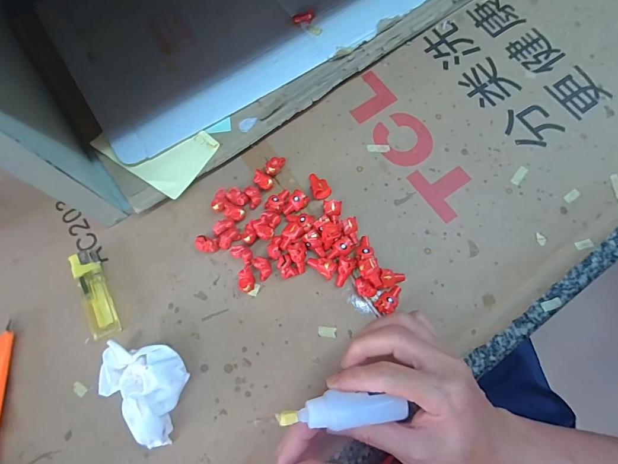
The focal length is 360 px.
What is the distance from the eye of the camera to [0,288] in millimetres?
315

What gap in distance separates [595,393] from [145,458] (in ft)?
4.25

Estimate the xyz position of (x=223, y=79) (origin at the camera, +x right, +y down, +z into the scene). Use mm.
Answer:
(-85, -153, 362)

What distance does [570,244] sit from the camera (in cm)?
32.6

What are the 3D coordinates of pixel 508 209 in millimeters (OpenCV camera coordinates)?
(186, -21, 335)

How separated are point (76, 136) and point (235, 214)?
0.568ft

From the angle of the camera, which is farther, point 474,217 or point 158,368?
point 474,217

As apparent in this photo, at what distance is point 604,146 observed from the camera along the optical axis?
1.141ft

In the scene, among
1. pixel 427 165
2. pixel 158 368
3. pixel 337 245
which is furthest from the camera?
pixel 427 165

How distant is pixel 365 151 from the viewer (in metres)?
0.35

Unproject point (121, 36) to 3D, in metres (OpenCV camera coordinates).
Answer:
(-0.194, -0.202, 0.372)

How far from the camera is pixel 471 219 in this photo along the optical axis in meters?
0.33

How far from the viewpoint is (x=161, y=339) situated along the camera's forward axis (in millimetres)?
307

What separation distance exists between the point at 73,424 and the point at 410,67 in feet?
1.49

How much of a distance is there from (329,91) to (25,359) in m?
0.36

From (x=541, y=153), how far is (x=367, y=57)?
0.20 metres

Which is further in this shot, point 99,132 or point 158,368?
point 99,132

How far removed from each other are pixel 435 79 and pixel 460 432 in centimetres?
32.5

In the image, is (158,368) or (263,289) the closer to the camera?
(158,368)

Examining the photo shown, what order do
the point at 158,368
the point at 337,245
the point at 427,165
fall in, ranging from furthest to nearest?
the point at 427,165
the point at 337,245
the point at 158,368

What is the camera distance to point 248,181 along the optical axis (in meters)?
0.35

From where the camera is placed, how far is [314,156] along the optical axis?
0.36 meters

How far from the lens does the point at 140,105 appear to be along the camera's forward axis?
0.35 m
